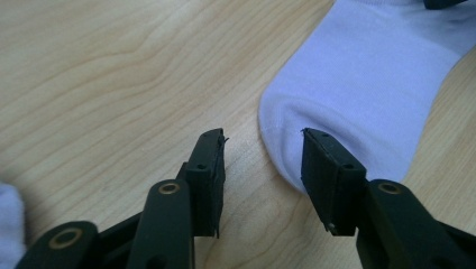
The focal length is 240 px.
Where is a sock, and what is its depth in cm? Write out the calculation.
Location: (353, 89)
Endpoints: (299, 49), (426, 116)
Apparent span = sqrt((426 - 299)^2 + (116 - 49)^2) = 144 px
True span: about 8.1 cm
Depth = focal length * true span / apparent span = 240 * 8.1 / 144 = 13.5 cm
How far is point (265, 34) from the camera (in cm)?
15.5
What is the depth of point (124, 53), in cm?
14.3
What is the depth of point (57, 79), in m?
0.13
